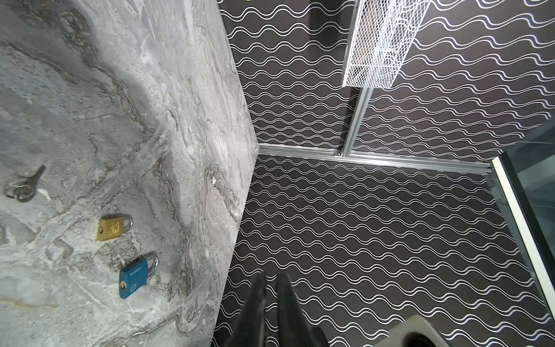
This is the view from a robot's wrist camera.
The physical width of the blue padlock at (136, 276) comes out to 4.1cm.
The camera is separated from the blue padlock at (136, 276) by 28.1cm.
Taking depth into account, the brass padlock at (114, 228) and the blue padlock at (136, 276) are 8.4cm apart.
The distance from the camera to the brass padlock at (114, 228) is 24.5cm.
